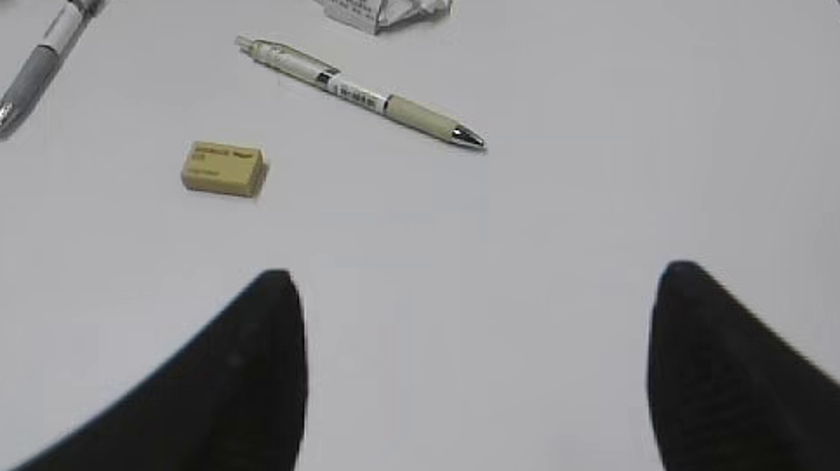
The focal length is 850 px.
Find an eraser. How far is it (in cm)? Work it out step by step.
Location: (216, 167)
Opposite edges: (184, 164), (264, 174)
Apparent size = √((264 − 184)² + (174 − 164)²) = 81 px
Physical size ≈ 3.6 cm
Depth = focal length × physical size / apparent size = 850 × 3.6 / 81 = 37.8 cm
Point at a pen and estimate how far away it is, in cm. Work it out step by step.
Location: (273, 54)
Opposite edges: (236, 38), (484, 145)
Apparent size = √((484 − 236)² + (145 − 38)²) = 270 px
Physical size ≈ 14.7 cm
Depth = focal length × physical size / apparent size = 850 × 14.7 / 270 = 46.3 cm
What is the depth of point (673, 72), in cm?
46.6
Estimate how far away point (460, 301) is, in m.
0.373
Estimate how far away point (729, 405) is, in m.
0.091
